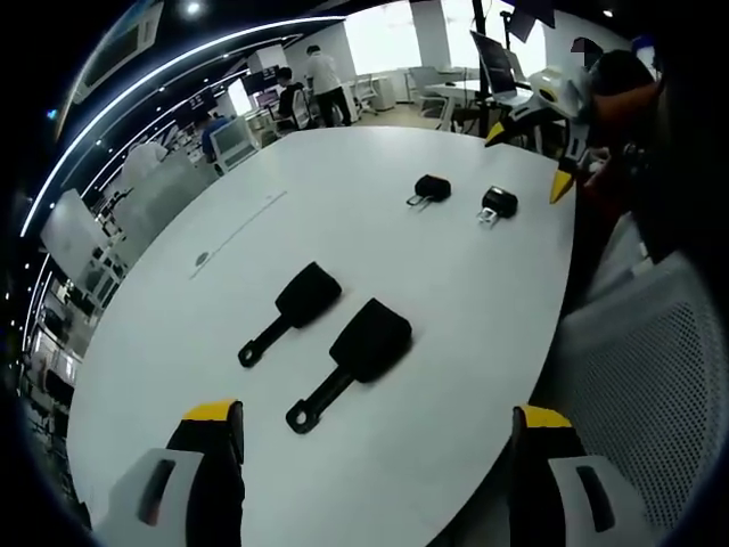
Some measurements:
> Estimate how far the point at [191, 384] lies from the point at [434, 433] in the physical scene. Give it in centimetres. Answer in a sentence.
In the real scene, the point at [434, 433] and the point at [191, 384] are separated by 32.4 cm, point to point.
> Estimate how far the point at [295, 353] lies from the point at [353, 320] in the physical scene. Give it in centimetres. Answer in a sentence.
In the real scene, the point at [353, 320] and the point at [295, 353] are separated by 8.3 cm, point to point.
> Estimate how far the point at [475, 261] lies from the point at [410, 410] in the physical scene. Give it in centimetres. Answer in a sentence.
In the real scene, the point at [410, 410] and the point at [475, 261] are separated by 19.3 cm, point to point.
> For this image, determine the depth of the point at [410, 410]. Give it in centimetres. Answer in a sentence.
Looking through the camera, the point at [410, 410] is about 20.2 cm away.
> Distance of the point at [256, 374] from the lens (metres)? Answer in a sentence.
The z-distance from the camera to the point at [256, 374] is 0.251 m.
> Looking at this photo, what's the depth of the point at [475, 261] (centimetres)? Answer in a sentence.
From the viewpoint of this photo, the point at [475, 261] is 28.4 cm away.
